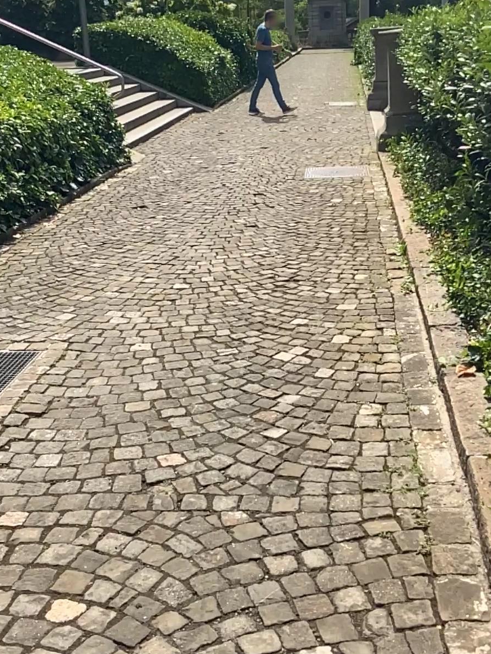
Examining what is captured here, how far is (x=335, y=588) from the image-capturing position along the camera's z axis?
2.38m

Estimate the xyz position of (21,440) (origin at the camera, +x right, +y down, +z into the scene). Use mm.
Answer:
(-826, 418, 3316)

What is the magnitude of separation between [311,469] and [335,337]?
1.25m

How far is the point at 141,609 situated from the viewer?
2352 mm

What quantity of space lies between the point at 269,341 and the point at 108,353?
0.75 metres

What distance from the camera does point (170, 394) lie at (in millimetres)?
3652

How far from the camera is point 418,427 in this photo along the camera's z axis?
3217 mm

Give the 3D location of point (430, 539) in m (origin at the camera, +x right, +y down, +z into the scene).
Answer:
(0.53, 0.61, 2.54)

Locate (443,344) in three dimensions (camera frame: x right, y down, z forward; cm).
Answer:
(89, 8, 394)

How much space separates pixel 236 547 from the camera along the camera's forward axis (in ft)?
8.51

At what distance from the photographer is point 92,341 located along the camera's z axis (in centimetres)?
425

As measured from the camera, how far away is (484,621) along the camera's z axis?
217 centimetres

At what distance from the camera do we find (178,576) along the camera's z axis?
2.48 metres

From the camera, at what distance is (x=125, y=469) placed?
3.07 m
